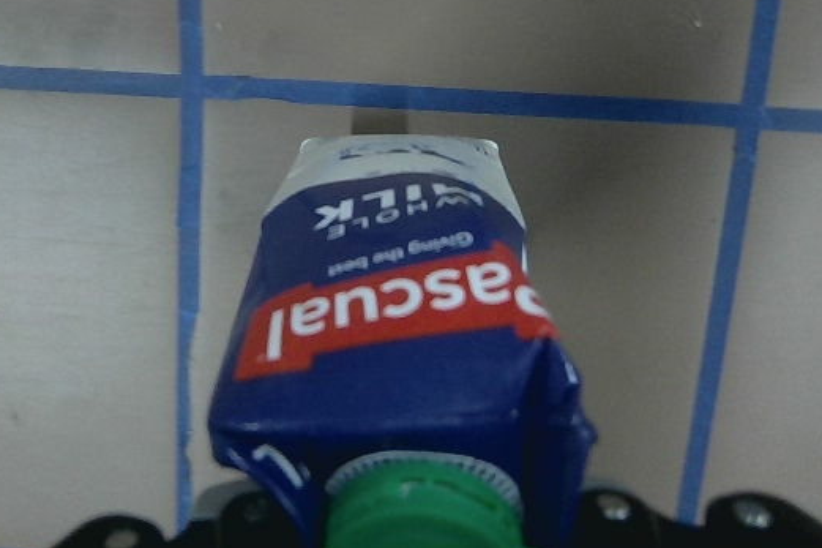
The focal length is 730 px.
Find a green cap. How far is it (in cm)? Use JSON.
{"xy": [404, 509], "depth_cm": 10.3}
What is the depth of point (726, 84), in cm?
30.4
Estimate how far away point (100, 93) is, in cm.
31.4
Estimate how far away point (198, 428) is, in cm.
34.5
